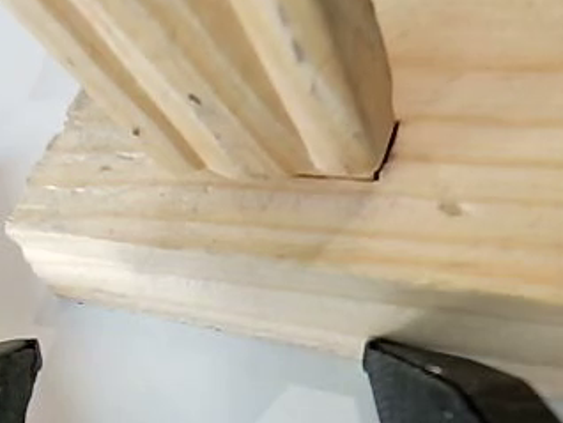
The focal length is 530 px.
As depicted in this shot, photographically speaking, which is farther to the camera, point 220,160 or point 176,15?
point 220,160

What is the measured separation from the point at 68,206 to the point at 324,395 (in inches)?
2.51

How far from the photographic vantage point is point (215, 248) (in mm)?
92

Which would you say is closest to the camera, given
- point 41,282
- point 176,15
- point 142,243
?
point 176,15

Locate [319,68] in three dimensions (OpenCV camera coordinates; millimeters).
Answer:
(5, -19, 79)

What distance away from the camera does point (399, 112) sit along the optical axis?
4.02 inches

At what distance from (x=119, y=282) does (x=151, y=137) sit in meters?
0.031

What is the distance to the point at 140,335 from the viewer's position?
111mm

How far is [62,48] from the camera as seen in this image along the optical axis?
83 mm

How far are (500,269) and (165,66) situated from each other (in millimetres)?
55

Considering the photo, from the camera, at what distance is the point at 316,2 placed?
7.4cm

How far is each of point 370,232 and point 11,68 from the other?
0.150m

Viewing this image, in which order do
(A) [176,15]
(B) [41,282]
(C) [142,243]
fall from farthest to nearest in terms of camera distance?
1. (B) [41,282]
2. (C) [142,243]
3. (A) [176,15]

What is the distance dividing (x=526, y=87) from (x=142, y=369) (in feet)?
0.279

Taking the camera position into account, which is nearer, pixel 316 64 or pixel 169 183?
pixel 316 64

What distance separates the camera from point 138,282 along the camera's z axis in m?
0.105

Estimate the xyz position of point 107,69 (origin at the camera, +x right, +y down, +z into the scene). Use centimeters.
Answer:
(-2.7, -2.2, 8.5)

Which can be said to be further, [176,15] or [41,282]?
[41,282]

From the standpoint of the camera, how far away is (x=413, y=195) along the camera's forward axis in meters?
0.091

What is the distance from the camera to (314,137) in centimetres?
8.9

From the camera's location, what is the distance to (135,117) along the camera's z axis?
0.093 m

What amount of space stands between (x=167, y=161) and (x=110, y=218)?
0.015 metres

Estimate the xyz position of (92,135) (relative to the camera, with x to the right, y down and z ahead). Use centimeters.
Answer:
(-4.1, -1.7, 11.8)
